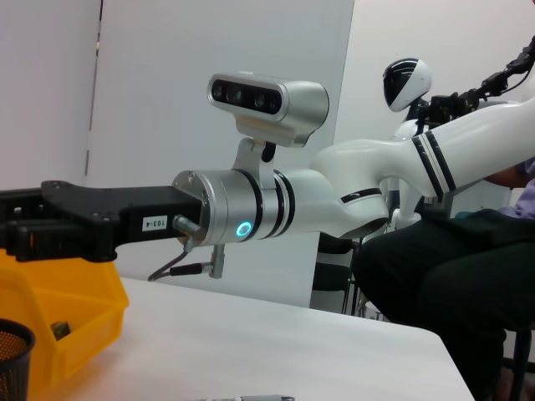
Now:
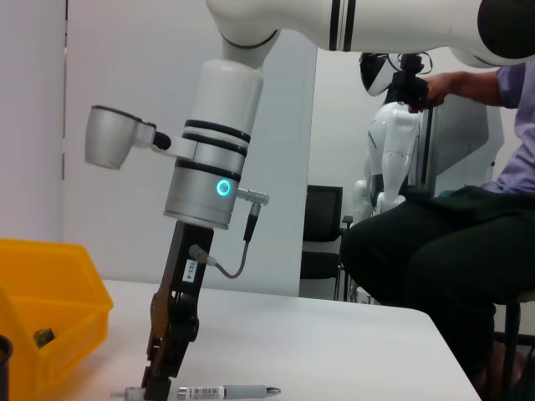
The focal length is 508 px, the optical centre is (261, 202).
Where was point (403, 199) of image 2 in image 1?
[419, 217]
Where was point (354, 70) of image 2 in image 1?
[377, 85]
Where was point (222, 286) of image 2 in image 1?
[234, 292]
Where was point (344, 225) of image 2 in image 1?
[357, 240]
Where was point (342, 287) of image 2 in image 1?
[350, 301]
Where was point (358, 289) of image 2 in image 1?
[367, 304]
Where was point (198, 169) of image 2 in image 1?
moved
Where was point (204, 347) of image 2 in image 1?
[214, 351]
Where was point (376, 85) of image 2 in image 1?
[398, 101]
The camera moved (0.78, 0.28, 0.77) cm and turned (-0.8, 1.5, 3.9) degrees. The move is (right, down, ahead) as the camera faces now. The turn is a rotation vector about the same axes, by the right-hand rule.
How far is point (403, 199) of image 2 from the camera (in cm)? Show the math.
Match in image 1: (419, 217)
Lens distortion: small
Without the rotation = (419, 217) rotated by (0.8, -1.5, -3.9) degrees = (405, 200)
Parallax in x = 405 - 403 = 2 px, too small to triangulate
Depth by eye: about 189.2 cm
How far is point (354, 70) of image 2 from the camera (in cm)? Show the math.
Match in image 1: (377, 85)
Lens distortion: small
Without the rotation = (377, 85) rotated by (0.8, -1.5, -3.9) degrees = (355, 71)
Parallax in x = 355 - 354 = 1 px, too small to triangulate
Depth by eye: about 270.3 cm
